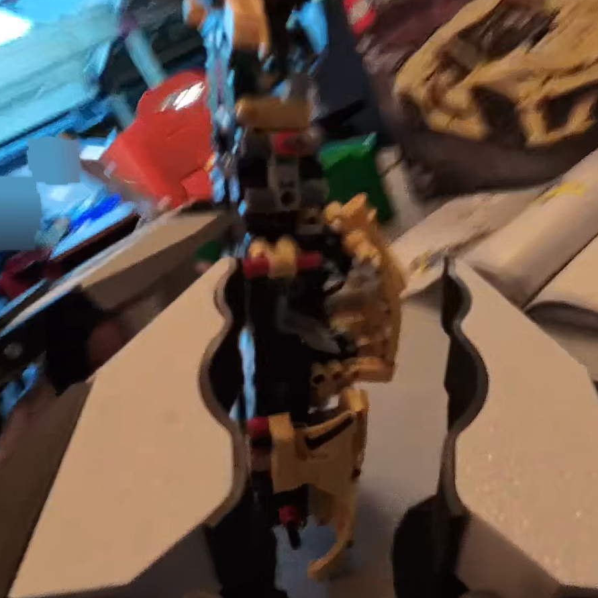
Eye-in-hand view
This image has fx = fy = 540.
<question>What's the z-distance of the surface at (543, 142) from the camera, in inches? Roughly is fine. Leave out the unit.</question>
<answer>20</answer>
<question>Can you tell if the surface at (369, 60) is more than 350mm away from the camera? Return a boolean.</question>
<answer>true</answer>
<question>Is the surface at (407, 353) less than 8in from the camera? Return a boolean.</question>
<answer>false</answer>
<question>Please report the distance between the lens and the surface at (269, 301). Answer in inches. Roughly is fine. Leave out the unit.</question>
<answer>6</answer>
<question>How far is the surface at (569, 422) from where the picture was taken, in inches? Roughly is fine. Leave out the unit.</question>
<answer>3</answer>
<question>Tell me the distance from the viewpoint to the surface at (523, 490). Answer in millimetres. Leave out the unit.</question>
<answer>69</answer>
